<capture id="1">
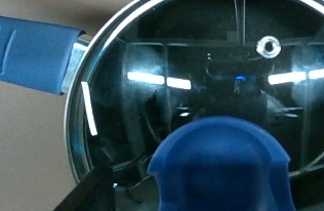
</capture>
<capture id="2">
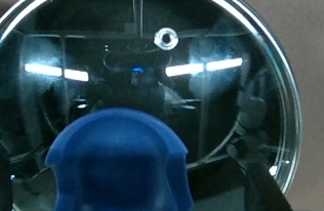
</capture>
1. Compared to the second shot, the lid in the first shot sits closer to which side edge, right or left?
right
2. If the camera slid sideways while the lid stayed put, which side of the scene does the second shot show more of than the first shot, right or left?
right
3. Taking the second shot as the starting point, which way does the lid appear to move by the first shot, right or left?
right
